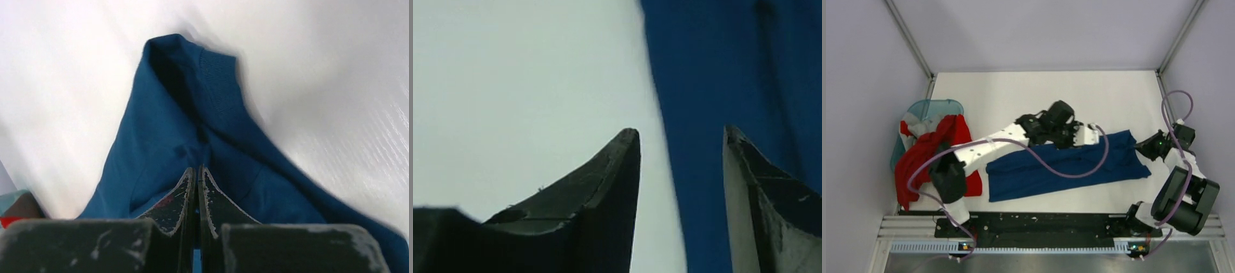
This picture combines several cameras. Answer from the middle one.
Q1. Would the gripper still be short of the navy t-shirt @ (812,9) after advancing 10 inches in the direction it points?
A1. Nope.

Q2. What left-right shift would put the TCP in line with the navy t-shirt @ (812,9)? [inches]
A2. 3.4 inches right to line up with the navy t-shirt @ (812,9).

